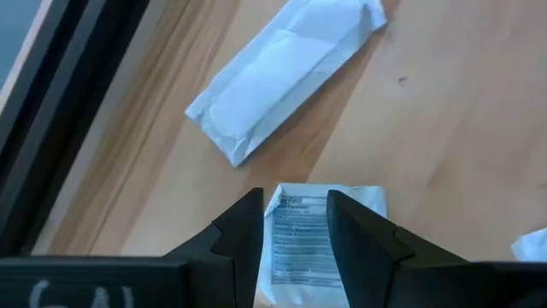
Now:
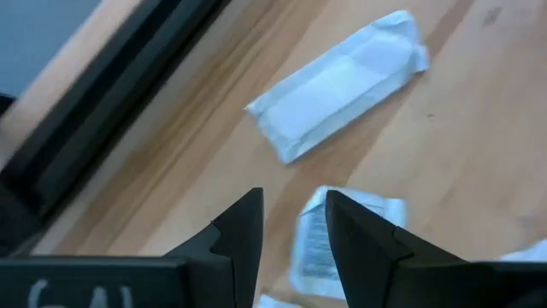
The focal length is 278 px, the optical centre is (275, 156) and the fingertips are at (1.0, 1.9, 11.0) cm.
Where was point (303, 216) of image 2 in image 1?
[266, 219]
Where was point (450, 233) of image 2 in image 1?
[446, 218]
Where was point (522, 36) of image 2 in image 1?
out of view
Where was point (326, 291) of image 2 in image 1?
[302, 297]
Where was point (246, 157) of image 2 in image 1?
[195, 165]
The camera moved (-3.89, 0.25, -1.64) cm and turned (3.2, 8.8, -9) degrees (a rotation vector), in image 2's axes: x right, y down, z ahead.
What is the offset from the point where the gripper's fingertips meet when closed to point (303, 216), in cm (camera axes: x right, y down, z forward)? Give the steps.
Match in image 1: (266, 219)
Lens distortion: small
With the camera's turn undone = (266, 219) rotated by (-3.2, -8.8, 9) degrees = (211, 231)
Shift in x = 211 - 303 = -92 px
Pixels from centre = 211 - 275 = -64 px
Depth = (focal length · move right - pixels from centre · move ahead) / shift = (278 · (-3.89) - (-64) · (-1.64)) / (-92) = (-1081.42 - 104.96) / (-92) = -1186.38 / (-92) = 12.9 cm
Right of the camera = (x - centre x) · depth / focal length = (303 - 275) · 12.9 / 278 = 1.3 cm
Down from the camera = (y - centre y) · depth / focal length = (216 - 156) · 12.9 / 278 = 2.8 cm
Offset = (right, down, depth) - fingertips = (1.3, 2.8, 12.9) - (1.0, 1.9, 11.0) = (0.3, 0.9, 1.9) cm
Would closing now pinch that exact spot? maybe
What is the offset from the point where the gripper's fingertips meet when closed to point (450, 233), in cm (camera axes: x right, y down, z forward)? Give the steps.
Match in image 1: (446, 218)
Lens distortion: small
With the camera's turn undone = (446, 218) rotated by (-3.2, -8.8, 9) degrees = (382, 251)
Shift in x = 382 - 450 = -68 px
Pixels from centre = 382 - 275 = 107 px
Depth = (focal length · move right - pixels from centre · move ahead) / shift = (278 · (-3.89) - 107 · (-1.64)) / (-68) = (-1081.42 - (-175.48)) / (-68) = -905.94 / (-68) = 13.3 cm
Right of the camera = (x - centre x) · depth / focal length = (450 - 275) · 13.3 / 278 = 8.4 cm
Down from the camera = (y - centre y) · depth / focal length = (233 - 156) · 13.3 / 278 = 3.7 cm
Offset = (right, down, depth) - fingertips = (8.4, 3.7, 13.3) - (1.0, 1.9, 11.0) = (7.4, 1.8, 2.3) cm
Would closing now pinch that exact spot? no
